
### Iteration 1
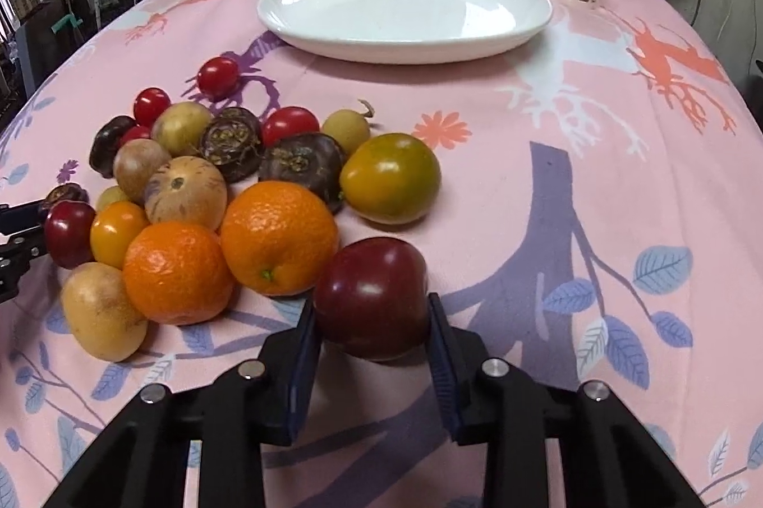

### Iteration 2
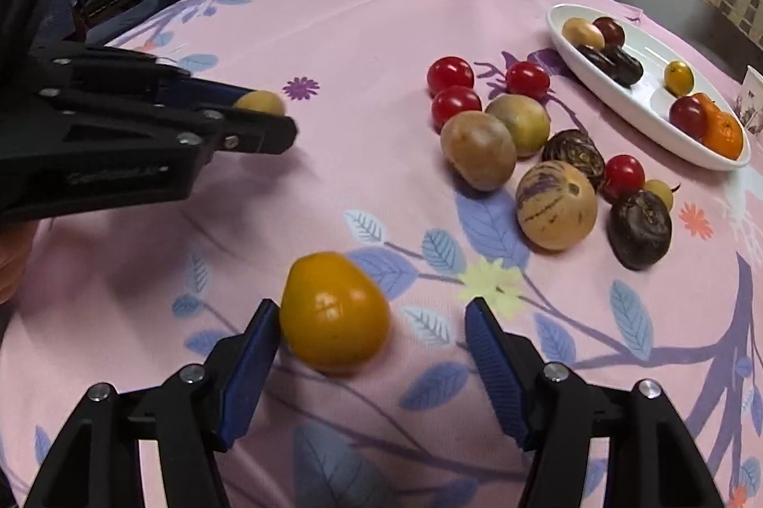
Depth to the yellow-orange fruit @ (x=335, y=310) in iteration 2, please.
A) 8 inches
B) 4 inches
B)
